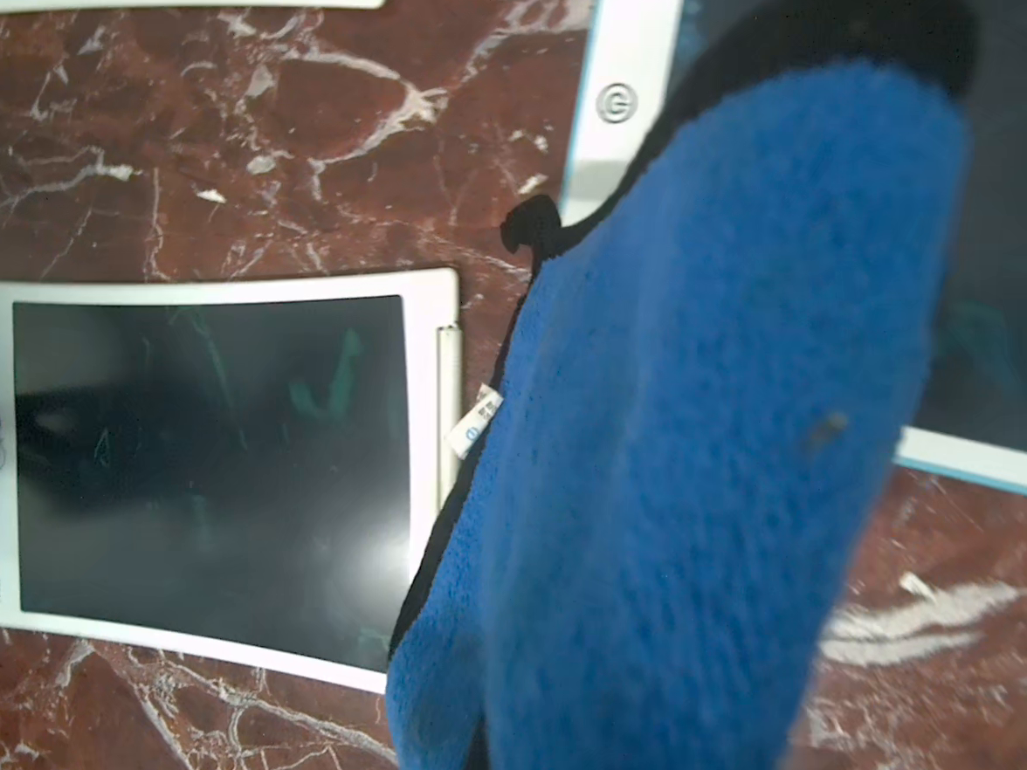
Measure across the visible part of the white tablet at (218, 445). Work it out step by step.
Actual size: about 15.3 cm
Edges: (215, 283), (223, 659)
Apparent size = sqrt((223 - 215)^2 + (659 - 283)^2) = 376 px
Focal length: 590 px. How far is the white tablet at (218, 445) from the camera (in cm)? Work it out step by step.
Depth = focal length * actual size / apparent size = 590 * 15.3 / 376 = 24.0 cm
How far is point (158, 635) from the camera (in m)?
0.266
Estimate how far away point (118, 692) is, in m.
0.275
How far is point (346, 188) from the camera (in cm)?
23.8
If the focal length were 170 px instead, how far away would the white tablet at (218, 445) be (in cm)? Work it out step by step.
Depth = focal length * actual size / apparent size = 170 * 15.3 / 376 = 6.9 cm
